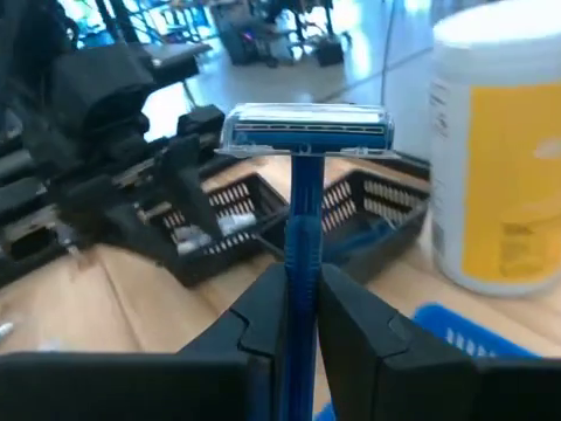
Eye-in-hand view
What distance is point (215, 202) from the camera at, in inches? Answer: about 19.5 inches
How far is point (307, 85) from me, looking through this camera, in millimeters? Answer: about 3683 millimeters
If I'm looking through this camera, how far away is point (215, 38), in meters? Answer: about 4.869 meters
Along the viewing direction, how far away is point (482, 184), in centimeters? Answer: about 27.3 centimeters
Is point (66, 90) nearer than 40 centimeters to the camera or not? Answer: yes
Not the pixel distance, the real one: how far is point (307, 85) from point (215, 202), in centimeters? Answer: about 342.2 centimeters
